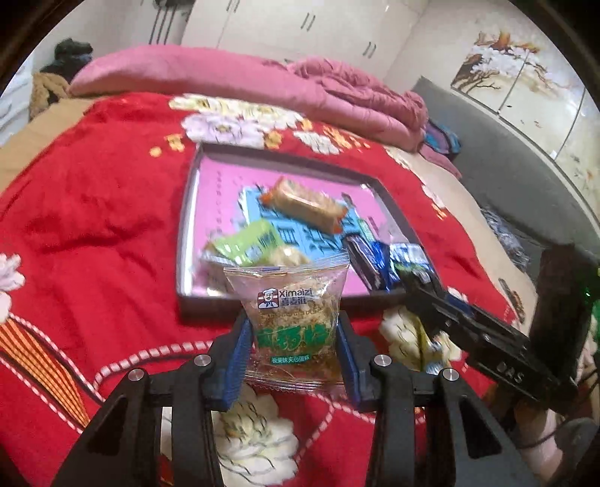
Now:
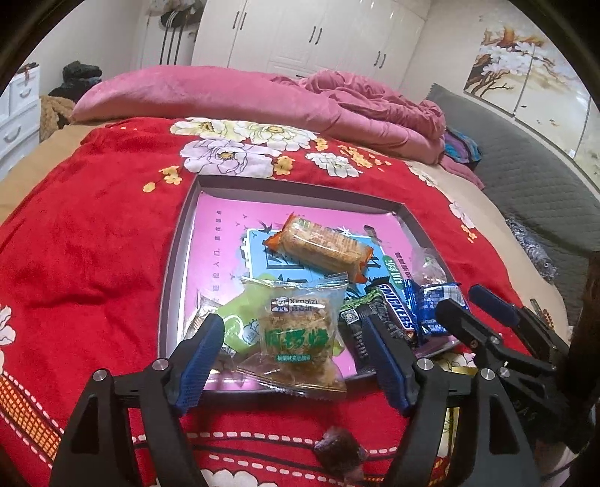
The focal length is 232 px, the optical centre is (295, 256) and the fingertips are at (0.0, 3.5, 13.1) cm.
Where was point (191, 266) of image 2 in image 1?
[198, 213]
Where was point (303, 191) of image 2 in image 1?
[291, 161]
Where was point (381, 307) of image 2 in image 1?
[353, 251]
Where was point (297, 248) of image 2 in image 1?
[286, 204]
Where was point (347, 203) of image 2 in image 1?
[328, 174]
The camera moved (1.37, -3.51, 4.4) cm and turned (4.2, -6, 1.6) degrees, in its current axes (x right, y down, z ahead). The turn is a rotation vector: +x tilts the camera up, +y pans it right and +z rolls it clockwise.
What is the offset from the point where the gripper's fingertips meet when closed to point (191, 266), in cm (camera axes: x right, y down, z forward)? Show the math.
In image 1: (198, 213)
Lens distortion: small
Corrected for the turn = (198, 213) rotated by (-4.2, 6, -1.6) degrees = (225, 234)
Shift in x = 225 - 191 = 34 px
Pixels from centre = 225 - 295 = -70 px
Depth = (focal length · move right - pixels from centre · move ahead) / shift = (232 · 1.37 - (-70) · 4.4) / 34 = (317.84 - (-308)) / 34 = 625.84 / 34 = 18.4 cm
Right of the camera ≈ -8.9 cm
Down from the camera ≈ 0.8 cm
From the fingertips = (right, down, depth) - fingertips = (-8.9, 0.8, 18.4) - (0.0, 3.5, 13.1) = (-8.9, -2.7, 5.3) cm
Between the fingers? no
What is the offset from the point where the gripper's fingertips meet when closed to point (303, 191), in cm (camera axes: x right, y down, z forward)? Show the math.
In image 1: (291, 161)
Lens distortion: too large to triangulate
Depth ≈ 28.9 cm
Right of the camera ≈ 1.0 cm
Down from the camera ≈ -8.4 cm
From the fingertips = (right, down, depth) - fingertips = (1.0, -8.4, 28.9) - (0.0, 3.5, 13.1) = (1.0, -11.9, 15.8) cm
Between the fingers? no
